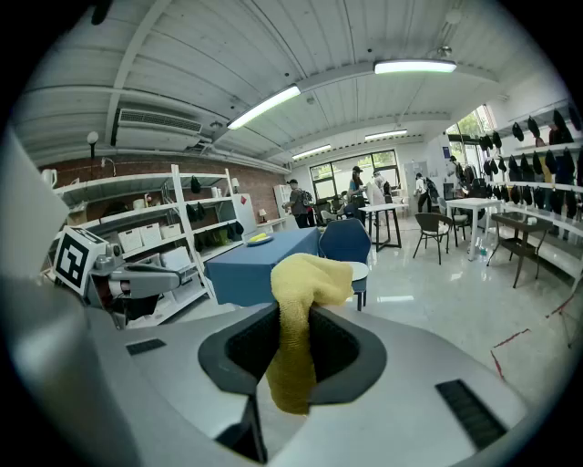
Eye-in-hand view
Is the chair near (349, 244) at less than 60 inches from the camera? yes
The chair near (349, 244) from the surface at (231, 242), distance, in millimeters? 2137 millimeters
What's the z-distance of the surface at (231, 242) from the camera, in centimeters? 248.8 centimeters
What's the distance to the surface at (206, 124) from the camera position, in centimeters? 191.8 centimeters
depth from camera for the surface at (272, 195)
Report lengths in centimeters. 480.5 centimeters
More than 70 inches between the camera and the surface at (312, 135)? yes
